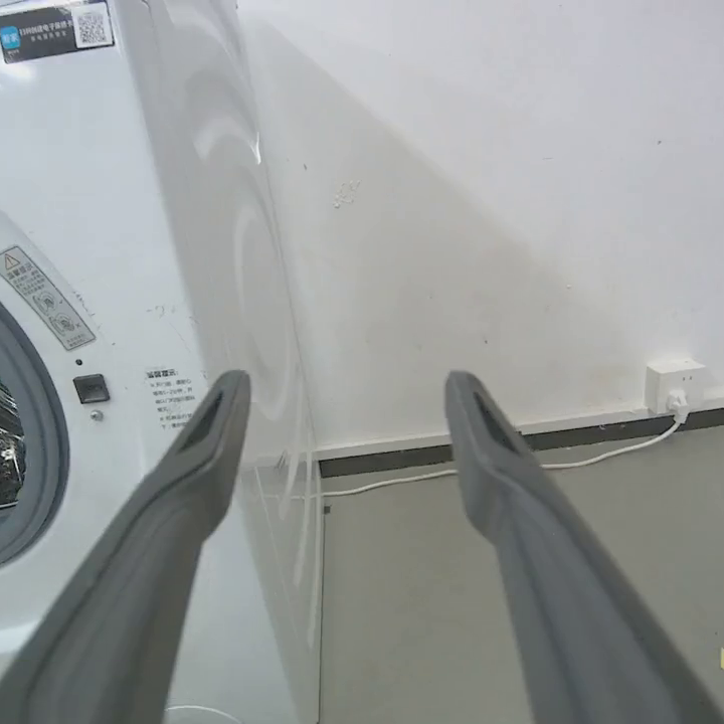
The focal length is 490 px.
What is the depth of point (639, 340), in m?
0.909
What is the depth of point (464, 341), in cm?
91.1
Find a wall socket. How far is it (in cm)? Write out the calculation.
Position in the image: (674, 373)
Edge pixels: (646, 387), (705, 387)
Size in pixels = 705 - 646 = 59 px
Actual size ≈ 10.8 cm
Depth = focal length · actual size / size in pixels = 490 · 10.8 / 59 = 89.7 cm
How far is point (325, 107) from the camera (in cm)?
78.0
